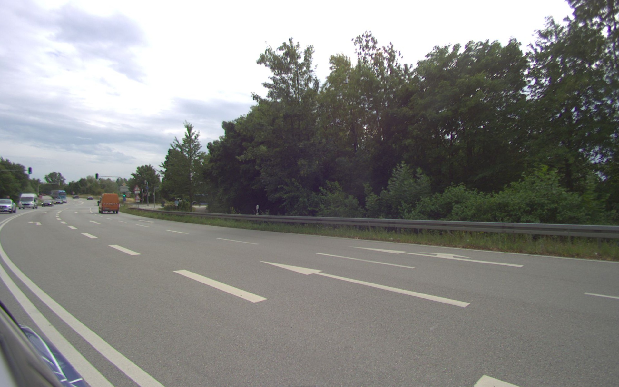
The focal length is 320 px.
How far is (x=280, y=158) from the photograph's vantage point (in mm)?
18934

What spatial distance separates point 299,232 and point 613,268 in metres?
11.1

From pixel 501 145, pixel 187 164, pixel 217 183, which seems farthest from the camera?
pixel 217 183

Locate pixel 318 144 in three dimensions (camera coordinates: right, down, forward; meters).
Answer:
(0.81, -2.70, 18.81)

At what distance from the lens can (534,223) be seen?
10.4 meters

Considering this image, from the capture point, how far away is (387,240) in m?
12.1

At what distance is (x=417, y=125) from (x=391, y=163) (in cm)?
279

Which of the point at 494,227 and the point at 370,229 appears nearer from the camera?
the point at 494,227

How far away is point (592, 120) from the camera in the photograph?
14.0 meters

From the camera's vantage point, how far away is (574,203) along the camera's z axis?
10.1 metres

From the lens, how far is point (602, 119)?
1501cm

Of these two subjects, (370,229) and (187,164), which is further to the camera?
(187,164)

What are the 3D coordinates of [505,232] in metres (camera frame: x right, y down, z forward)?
(6.09, 1.18, 9.78)

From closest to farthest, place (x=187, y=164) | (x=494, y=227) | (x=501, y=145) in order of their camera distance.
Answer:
(x=494, y=227)
(x=501, y=145)
(x=187, y=164)

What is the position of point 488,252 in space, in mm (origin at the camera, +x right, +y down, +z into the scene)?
(5150, 1635, 8998)

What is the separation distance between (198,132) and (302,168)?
65.1 feet

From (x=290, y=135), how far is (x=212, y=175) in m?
16.7

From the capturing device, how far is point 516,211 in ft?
35.2

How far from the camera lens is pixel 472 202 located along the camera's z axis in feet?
38.7

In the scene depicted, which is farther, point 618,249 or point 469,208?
point 469,208

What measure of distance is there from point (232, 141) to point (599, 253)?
2719 centimetres

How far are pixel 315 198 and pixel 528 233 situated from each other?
32.6 feet

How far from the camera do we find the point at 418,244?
36.0 ft
